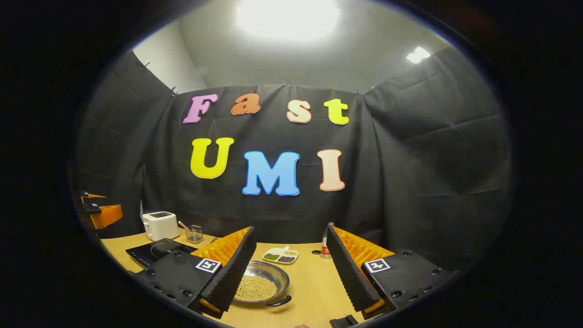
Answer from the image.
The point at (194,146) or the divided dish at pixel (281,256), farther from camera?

point at (194,146)

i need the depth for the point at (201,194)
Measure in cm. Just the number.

84.2

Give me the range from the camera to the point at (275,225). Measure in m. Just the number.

0.846

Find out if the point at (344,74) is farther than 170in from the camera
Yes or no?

no

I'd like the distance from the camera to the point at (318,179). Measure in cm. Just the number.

92.2

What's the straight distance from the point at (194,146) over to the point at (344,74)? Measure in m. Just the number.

2.295

